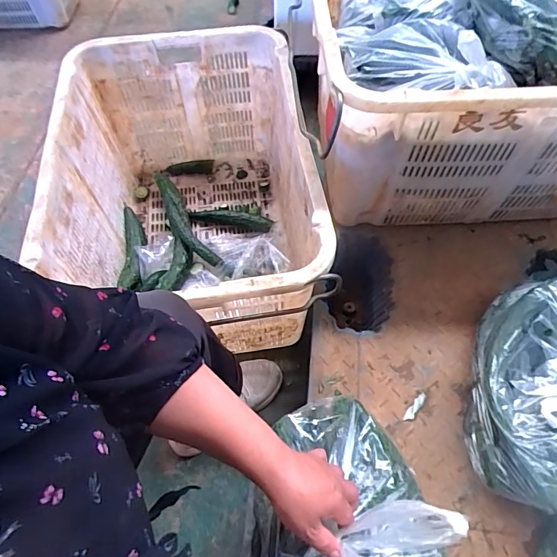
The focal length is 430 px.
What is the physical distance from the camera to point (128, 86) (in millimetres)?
981

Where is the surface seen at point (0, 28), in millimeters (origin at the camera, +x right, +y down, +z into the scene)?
(-927, -836, 1422)

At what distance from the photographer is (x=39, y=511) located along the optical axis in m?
0.222

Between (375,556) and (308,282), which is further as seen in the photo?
(308,282)

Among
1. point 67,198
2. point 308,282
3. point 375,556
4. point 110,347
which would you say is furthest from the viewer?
point 67,198

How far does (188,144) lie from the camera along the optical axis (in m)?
1.144

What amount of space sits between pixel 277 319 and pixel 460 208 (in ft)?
1.403

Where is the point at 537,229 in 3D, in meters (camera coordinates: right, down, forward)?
(0.549, -0.103, 0.905)

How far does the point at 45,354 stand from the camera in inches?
11.27

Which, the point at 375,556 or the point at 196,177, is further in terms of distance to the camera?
the point at 196,177

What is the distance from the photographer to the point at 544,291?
66.5cm

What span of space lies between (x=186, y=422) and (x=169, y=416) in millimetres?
17

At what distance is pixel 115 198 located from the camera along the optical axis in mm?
1030

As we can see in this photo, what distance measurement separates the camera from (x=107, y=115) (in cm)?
102.4

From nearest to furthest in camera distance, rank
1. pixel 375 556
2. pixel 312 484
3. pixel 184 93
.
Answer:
pixel 312 484
pixel 375 556
pixel 184 93

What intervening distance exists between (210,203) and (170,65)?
0.330m

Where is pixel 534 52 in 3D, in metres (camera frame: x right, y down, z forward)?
(0.381, -0.336, 0.633)

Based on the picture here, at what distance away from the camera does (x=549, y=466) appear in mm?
559

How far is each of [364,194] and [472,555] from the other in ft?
2.002

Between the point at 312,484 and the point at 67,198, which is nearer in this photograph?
the point at 312,484

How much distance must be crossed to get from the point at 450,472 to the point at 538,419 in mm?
168

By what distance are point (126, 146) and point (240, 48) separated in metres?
0.378

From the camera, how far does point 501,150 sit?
711 mm
